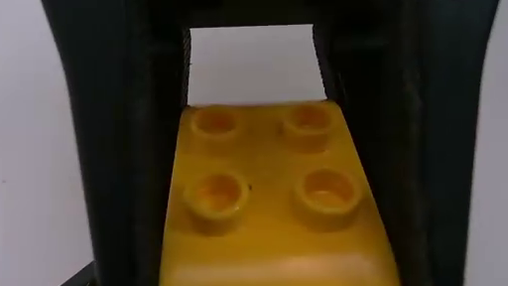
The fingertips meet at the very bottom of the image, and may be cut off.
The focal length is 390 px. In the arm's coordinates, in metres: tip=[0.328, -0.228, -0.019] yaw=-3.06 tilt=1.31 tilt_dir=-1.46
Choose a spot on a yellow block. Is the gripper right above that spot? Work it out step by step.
Yellow block: pixel (279, 265)
Where the gripper would land: (234, 279)
Offset right in the image ≈ 0.011 m
Offset up in the image ≈ -0.021 m (measured parallel to the ground, though from here the point appears above the landing spot)
Image right, in the arm's axes = (cos(yaw), sin(yaw)) = (cos(-3.06), sin(-3.06)) = (-0.997, -0.082)
Image up, in the arm's axes = (-sin(yaw), cos(yaw)) = (0.082, -0.997)
Move = offset right * image right + offset up * image up = 0.011 * (-0.997, -0.082) + (-0.021) * (0.082, -0.997) = (-0.013, 0.020) m
Goal = tip + move = (0.328, -0.228) + (-0.013, 0.020) = (0.315, -0.208) m
Length of the move = sqrt((-0.013)^2 + 0.020^2) = 0.024 m
Lined up (within 0.02 m)? 0.024 >= 0.02, so no
